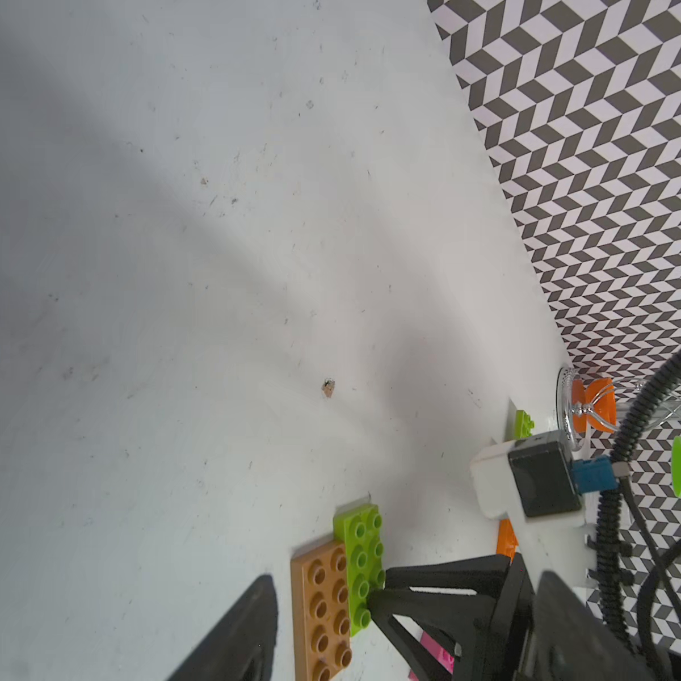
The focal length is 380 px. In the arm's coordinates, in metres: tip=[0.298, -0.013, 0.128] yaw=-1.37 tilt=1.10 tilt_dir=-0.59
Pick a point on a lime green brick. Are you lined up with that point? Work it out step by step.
Lime green brick: pixel (357, 526)
Going straight down, the gripper lands at: (165, 525)
Gap right in the image ≈ 0.108 m
Gap up in the image ≈ -0.015 m
Image right, in the arm's axes = (cos(yaw), sin(yaw)) = (cos(-1.37), sin(-1.37)) = (0.199, -0.980)
Image up, in the arm's axes = (-sin(yaw), cos(yaw)) = (0.980, 0.199)
Move = gap right × image right + gap up × image up = 0.108 × (0.199, -0.980) + (-0.015) × (0.980, 0.199) = (0.007, -0.109) m
Target = tip + move = (0.298, -0.013) + (0.007, -0.109) = (0.305, -0.122) m
Distance to move = √(0.007² + (-0.109)²) = 0.109 m
Lined up (within 0.02 m)? 0.109 ≥ 0.02, so no
